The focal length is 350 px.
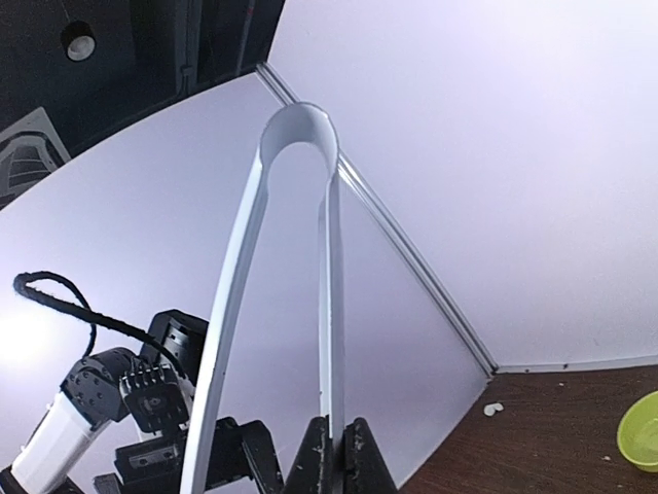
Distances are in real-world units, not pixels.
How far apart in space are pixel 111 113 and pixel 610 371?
2.90 m

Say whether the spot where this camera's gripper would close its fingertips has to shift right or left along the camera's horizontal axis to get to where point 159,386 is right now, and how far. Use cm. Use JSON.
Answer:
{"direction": "left", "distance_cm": 10.2}

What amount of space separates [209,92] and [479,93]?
594mm

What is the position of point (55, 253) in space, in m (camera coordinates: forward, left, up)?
(0.516, 0.530, -0.018)

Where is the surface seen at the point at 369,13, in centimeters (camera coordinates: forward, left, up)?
(50.9, -6.1, 39.6)

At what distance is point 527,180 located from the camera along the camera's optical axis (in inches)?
18.34

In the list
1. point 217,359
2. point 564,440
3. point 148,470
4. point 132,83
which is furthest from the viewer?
point 132,83

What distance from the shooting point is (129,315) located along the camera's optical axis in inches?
21.30

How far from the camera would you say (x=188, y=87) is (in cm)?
243.2

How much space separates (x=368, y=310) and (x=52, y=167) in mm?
2045

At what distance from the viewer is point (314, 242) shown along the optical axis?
0.71m

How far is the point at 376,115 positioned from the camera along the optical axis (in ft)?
2.11

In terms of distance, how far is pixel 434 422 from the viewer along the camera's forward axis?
681mm

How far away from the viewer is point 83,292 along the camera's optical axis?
52.0cm

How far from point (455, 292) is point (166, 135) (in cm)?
72.0

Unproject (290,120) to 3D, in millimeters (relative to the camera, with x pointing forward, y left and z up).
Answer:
(113, 15, 42)

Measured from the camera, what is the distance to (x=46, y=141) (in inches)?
56.45

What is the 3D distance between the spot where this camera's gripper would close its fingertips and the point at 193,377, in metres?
0.23

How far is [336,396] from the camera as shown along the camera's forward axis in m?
0.09

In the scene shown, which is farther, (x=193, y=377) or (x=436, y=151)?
(x=436, y=151)

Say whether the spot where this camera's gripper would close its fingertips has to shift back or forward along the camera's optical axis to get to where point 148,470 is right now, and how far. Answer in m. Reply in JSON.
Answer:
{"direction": "forward", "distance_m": 0.099}

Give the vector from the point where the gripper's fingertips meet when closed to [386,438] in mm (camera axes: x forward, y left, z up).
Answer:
(542, -104, -343)

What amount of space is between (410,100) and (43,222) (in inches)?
28.88

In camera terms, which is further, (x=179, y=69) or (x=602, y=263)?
(x=179, y=69)

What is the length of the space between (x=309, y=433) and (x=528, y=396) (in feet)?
2.15

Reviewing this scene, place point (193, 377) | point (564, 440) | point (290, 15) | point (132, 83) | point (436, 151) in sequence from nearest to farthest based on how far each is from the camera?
1. point (193, 377)
2. point (564, 440)
3. point (436, 151)
4. point (290, 15)
5. point (132, 83)
